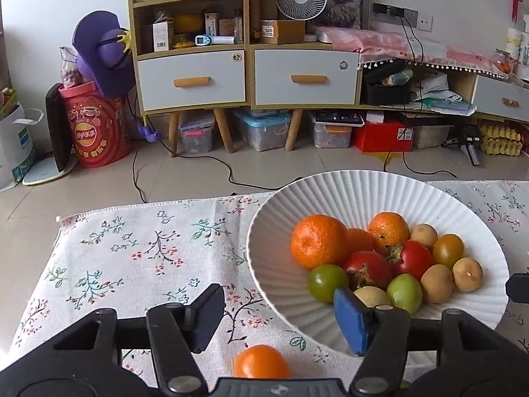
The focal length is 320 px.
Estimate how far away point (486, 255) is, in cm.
21.8
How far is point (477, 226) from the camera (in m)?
0.240
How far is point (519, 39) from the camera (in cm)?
106.2
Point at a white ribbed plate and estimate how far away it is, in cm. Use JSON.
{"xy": [351, 195], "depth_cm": 29.3}
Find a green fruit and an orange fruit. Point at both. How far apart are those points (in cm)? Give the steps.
Green fruit: pixel (325, 278), depth ≈ 19.7 cm
Orange fruit: pixel (320, 237), depth ≈ 21.1 cm
Offset in the image plane ≈ 2.5 cm
Depth offset = 21.1 - 19.7 = 1.4 cm
Distance = √(offset in the image plane² + depth offset²) = √(2.5² + 1.4²) = 2.9 cm
